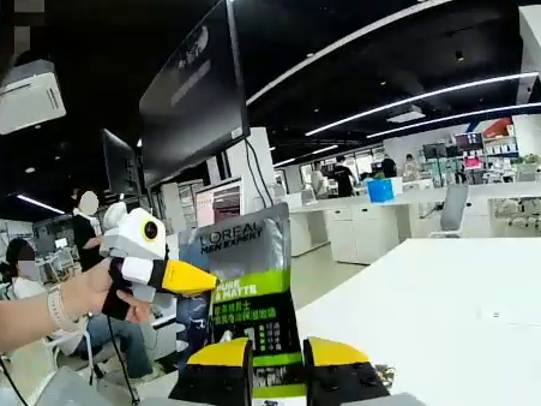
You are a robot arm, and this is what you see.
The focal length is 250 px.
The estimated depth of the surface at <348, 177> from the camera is 4.75 meters.
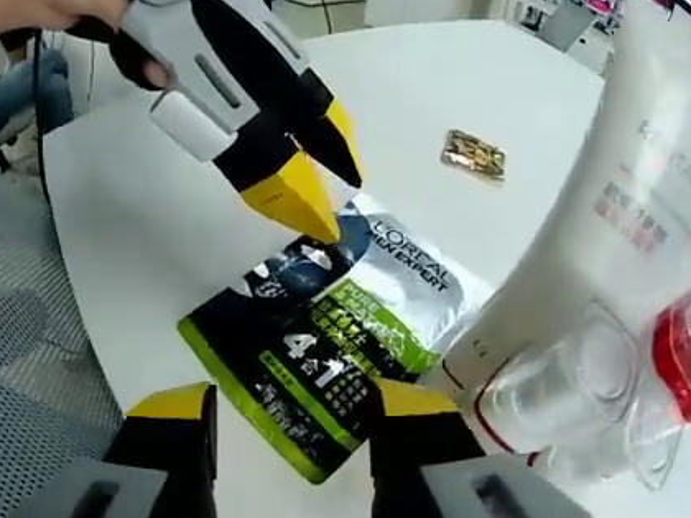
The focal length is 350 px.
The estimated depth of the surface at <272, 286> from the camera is 0.20 meters.
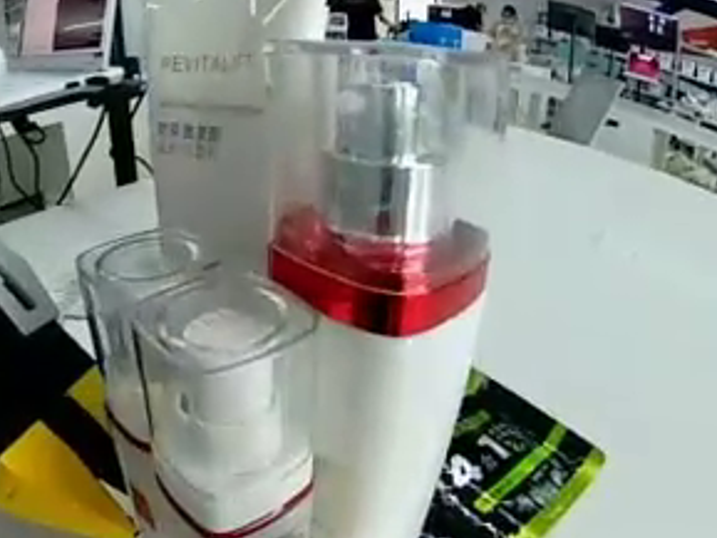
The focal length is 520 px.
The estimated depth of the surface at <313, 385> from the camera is 0.10 meters.
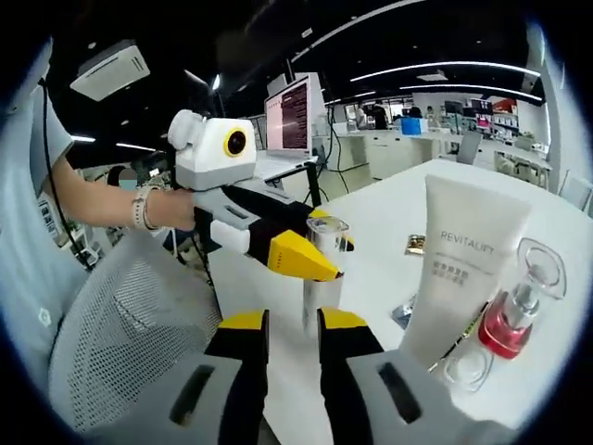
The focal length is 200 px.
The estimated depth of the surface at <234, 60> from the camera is 0.50 meters.
